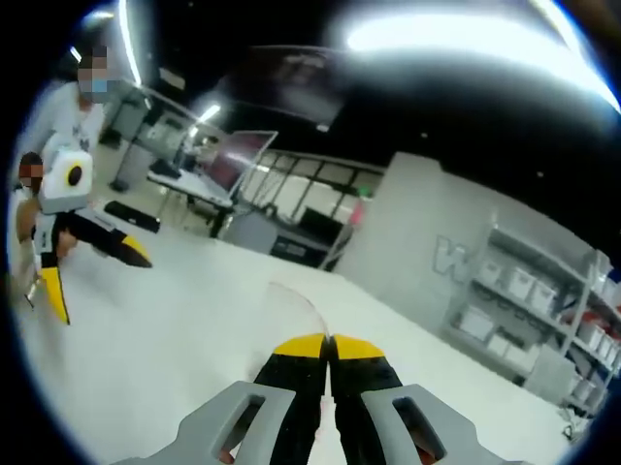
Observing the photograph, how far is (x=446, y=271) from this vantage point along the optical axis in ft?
7.31

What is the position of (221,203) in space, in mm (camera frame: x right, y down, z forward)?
(-275, -98, 513)

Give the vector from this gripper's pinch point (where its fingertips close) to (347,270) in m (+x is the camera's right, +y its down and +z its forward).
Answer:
(0.354, 0.382, 2.725)

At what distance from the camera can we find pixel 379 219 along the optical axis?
9.169 ft

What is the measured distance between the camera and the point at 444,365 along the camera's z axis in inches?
19.56

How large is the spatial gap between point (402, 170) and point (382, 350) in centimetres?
287.1

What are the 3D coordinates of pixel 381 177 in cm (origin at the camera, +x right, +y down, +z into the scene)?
(109.0, -112.5, 351.8)

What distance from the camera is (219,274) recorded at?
41.2cm

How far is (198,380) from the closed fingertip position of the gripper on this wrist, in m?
0.17

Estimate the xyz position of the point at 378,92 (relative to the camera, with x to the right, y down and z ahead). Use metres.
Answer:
(0.747, -1.930, 2.117)

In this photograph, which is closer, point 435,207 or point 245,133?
point 245,133

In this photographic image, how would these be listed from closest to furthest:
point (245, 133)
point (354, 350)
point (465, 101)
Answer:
point (354, 350) < point (245, 133) < point (465, 101)

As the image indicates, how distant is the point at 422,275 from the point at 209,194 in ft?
8.28

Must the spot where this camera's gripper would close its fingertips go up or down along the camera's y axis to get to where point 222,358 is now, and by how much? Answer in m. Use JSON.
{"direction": "down", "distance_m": 0.092}

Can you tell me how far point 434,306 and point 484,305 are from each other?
68.6 cm

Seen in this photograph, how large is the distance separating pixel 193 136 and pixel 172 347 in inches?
194.21

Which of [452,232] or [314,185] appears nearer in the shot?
[452,232]

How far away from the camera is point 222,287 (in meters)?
0.37

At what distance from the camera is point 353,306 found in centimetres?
71.9

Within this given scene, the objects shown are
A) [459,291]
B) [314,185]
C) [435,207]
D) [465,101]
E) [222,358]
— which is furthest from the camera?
[314,185]

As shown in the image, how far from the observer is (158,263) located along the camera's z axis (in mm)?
289

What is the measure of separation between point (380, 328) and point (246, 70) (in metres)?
1.10

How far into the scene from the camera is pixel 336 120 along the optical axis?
0.48 m

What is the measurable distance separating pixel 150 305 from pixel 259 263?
0.46 meters

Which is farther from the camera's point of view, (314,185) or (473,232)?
(314,185)

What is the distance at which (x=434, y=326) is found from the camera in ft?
6.92

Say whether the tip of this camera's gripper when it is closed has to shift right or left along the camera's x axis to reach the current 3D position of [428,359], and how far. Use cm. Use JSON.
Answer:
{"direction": "right", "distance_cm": 32.6}
